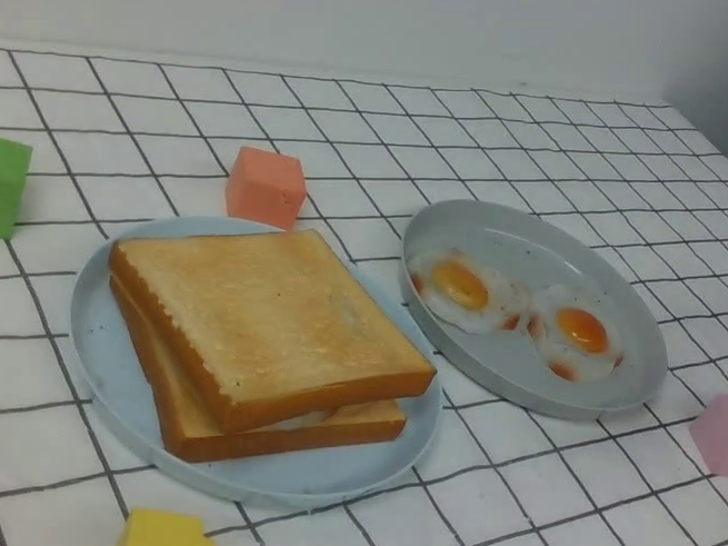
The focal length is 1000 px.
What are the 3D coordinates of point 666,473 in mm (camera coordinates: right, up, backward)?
(174, -116, -571)

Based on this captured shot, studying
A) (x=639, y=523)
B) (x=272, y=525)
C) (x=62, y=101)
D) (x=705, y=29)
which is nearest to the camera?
(x=272, y=525)

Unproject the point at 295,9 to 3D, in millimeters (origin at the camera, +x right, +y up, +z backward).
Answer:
(-49, 188, -723)

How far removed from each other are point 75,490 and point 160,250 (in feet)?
0.391

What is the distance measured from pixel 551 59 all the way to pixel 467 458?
496 mm

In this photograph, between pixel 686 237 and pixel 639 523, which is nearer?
pixel 639 523

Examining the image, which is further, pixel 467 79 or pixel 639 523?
pixel 467 79

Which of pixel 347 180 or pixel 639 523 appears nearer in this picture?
pixel 639 523

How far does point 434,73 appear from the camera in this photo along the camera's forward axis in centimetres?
83.8

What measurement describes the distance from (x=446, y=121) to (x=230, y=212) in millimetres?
267

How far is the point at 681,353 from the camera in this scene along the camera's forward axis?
0.674m

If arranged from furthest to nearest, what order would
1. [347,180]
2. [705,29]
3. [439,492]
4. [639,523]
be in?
[705,29] → [347,180] → [639,523] → [439,492]

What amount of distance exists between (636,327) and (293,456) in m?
0.290

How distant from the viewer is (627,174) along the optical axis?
860 mm

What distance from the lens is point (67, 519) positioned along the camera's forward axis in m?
0.399

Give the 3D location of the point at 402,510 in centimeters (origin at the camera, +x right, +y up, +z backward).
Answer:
(1.8, -11.2, -46.9)

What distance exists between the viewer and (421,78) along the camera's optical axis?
83.4 cm

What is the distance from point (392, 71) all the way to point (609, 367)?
0.319 meters

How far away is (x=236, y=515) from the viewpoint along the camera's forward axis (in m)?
0.431

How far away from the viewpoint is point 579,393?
593 mm

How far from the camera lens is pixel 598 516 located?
521 millimetres

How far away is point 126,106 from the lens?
0.633m
